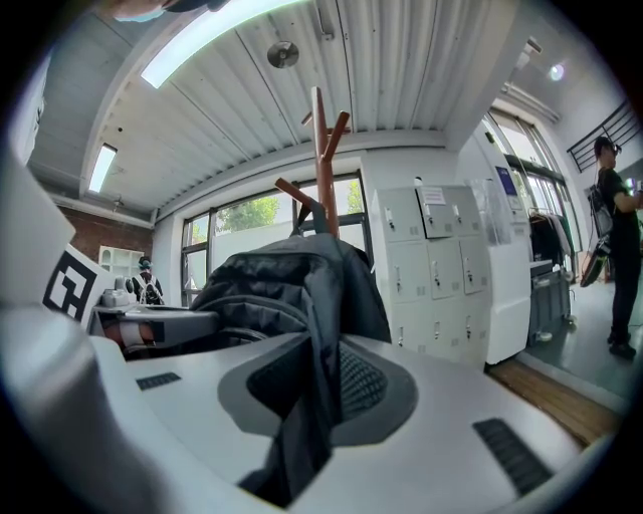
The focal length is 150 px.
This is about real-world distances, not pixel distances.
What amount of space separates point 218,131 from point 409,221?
2243 mm

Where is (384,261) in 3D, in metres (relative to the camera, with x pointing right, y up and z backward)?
(0.480, -0.044, -1.142)

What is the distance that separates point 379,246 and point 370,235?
562 millimetres

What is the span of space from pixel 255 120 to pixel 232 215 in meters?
1.54

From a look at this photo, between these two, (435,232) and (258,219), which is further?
(258,219)

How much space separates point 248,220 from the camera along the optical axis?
2.24 metres

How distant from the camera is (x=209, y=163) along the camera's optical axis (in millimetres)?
1705

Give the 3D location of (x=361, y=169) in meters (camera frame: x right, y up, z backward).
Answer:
(0.492, 1.125, -1.776)

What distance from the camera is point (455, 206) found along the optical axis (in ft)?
3.21

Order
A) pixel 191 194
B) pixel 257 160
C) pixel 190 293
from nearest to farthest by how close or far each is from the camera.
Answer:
pixel 257 160, pixel 191 194, pixel 190 293

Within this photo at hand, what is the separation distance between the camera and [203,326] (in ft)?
0.43

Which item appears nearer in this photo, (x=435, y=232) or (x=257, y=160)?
(x=435, y=232)

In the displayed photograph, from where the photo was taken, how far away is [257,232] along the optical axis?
217.7 centimetres

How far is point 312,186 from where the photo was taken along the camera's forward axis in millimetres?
2107

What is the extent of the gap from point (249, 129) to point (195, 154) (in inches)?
35.08

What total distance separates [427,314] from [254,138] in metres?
2.56

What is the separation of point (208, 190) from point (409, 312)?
3.08 m

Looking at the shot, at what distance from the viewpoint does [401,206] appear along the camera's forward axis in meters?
1.06

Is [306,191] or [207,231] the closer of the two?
[306,191]

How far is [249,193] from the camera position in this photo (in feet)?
7.24

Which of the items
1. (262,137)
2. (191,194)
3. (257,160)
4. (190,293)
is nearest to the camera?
(262,137)

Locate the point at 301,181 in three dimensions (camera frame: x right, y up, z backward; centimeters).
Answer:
(-31.5, 111.3, -210.7)

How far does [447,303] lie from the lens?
36.42 inches
